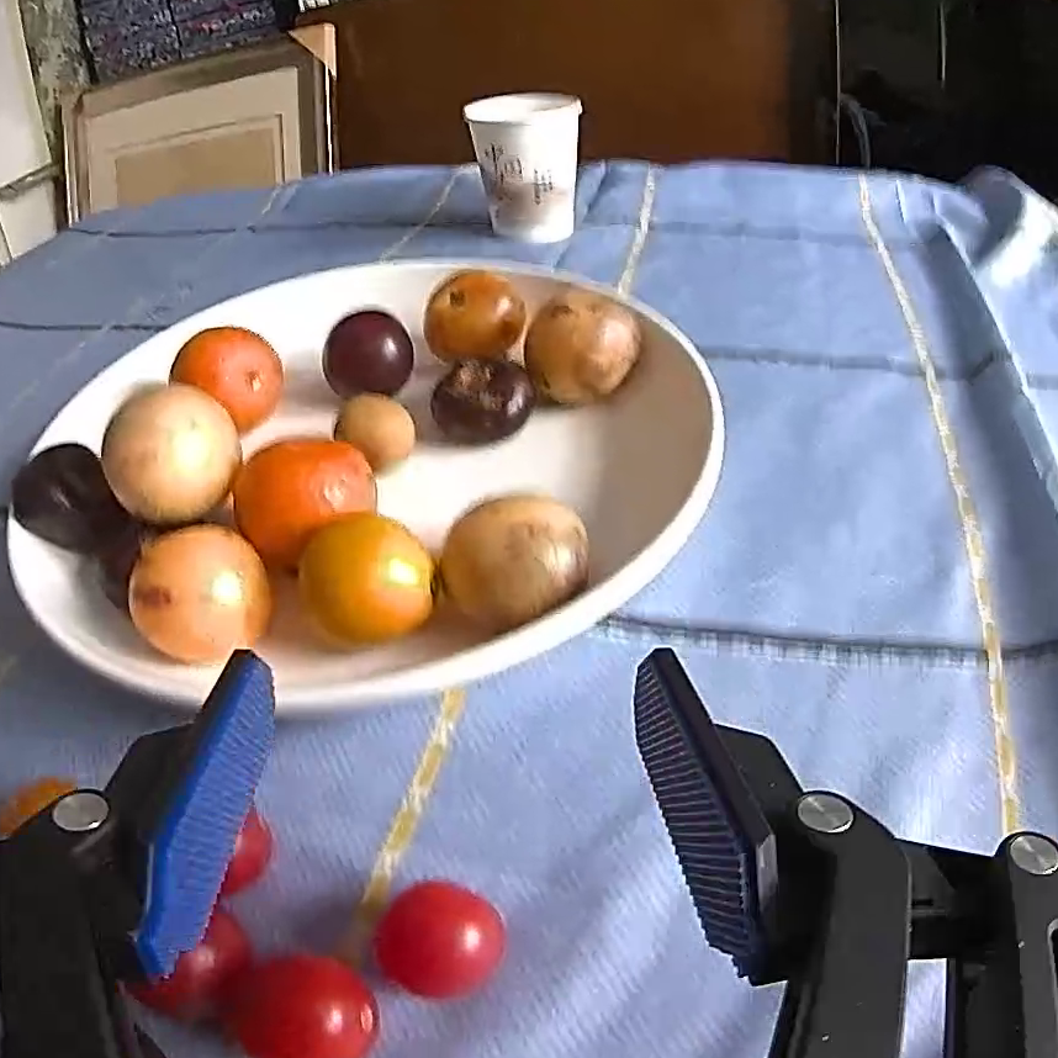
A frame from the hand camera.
Distance of the white oval plate from the lens? 25.6 centimeters from the camera.
What's the minimum gripper opening that fits around the orange-yellow fruit at 366,575? 3.5 centimeters, roughly.
width of the dark fruit at 483,402? Looks like 3.8 centimeters.
Find the real distance, not the image one, between the paper cup at 524,135 and the white oval plate at 634,463. Estimated: 25.4 centimeters.
